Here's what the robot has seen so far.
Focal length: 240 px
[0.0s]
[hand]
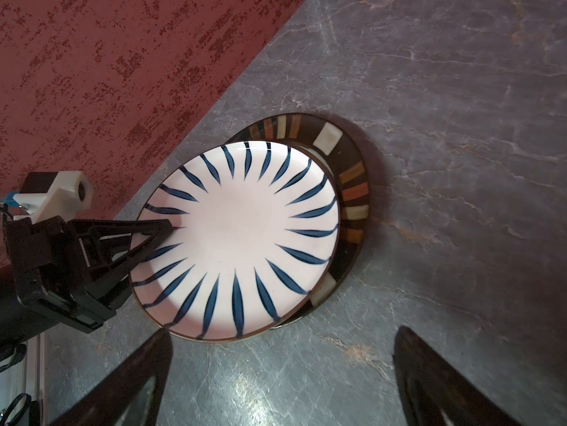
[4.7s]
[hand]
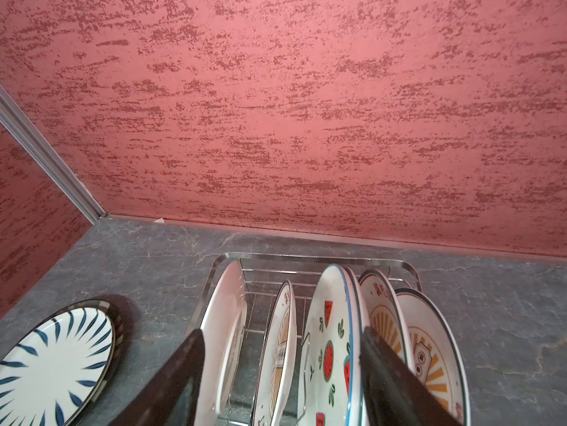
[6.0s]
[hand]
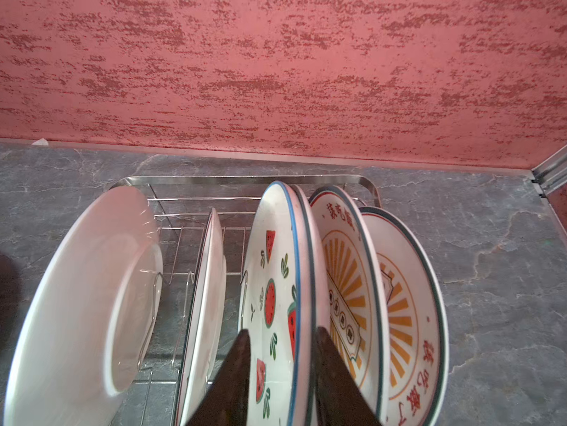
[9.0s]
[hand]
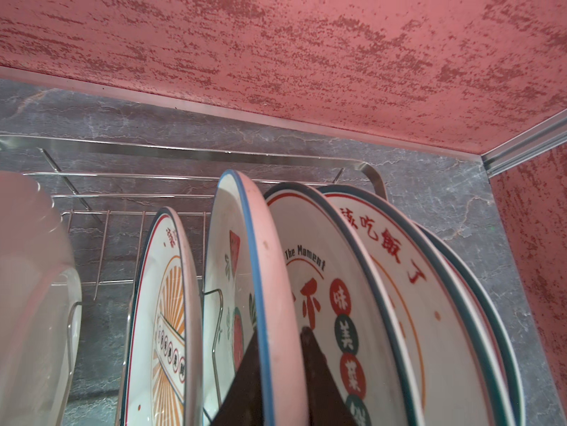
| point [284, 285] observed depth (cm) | 7.7 |
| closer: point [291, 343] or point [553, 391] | point [291, 343] |
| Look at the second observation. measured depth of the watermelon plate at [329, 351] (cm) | 28.5 |
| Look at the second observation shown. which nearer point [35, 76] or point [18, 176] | point [35, 76] |
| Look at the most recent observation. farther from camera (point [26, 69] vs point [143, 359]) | point [26, 69] |
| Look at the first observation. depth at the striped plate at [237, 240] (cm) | 24.2 |
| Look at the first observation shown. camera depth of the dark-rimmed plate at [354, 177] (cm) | 22.1 |
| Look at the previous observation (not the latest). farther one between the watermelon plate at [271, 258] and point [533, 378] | point [533, 378] |
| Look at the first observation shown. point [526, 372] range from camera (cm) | 15.2 |
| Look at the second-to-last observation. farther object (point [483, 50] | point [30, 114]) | point [30, 114] |
